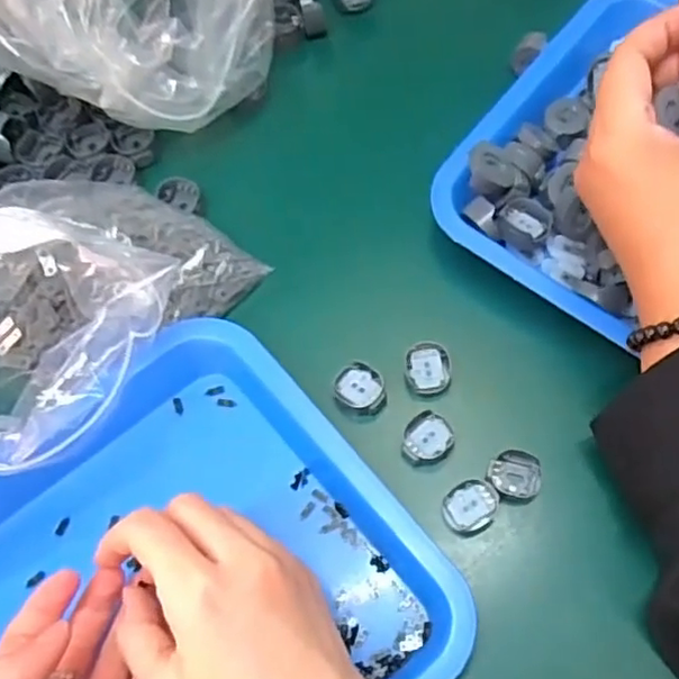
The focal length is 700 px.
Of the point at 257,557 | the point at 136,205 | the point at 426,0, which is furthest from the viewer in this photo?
the point at 426,0

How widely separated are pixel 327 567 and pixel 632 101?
0.25 m

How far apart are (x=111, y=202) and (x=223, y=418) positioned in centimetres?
13.6

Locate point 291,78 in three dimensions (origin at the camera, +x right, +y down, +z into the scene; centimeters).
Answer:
(-2.8, -16.6, 49.4)

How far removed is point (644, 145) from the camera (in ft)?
0.96

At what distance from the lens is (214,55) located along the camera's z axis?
423mm

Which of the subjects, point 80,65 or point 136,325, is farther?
point 80,65

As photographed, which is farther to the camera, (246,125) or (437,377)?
(246,125)

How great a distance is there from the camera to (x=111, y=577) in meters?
0.31

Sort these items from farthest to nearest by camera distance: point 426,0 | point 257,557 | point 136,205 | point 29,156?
point 426,0
point 29,156
point 136,205
point 257,557

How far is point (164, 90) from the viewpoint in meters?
0.43

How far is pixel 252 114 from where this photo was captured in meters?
0.48

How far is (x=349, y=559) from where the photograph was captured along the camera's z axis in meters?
0.35

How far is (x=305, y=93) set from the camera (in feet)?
1.62

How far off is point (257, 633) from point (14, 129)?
1.146 ft

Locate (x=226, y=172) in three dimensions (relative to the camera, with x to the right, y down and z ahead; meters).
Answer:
(-0.066, -0.099, 0.462)

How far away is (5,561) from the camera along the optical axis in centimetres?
36.3

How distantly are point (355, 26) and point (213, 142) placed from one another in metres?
0.13

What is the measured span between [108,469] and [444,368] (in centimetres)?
18.5

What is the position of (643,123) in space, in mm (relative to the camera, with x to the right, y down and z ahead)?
(127, -89, 295)

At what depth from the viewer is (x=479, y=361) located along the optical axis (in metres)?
0.42

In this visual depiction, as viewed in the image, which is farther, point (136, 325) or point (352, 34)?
point (352, 34)

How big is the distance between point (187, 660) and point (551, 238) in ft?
0.95
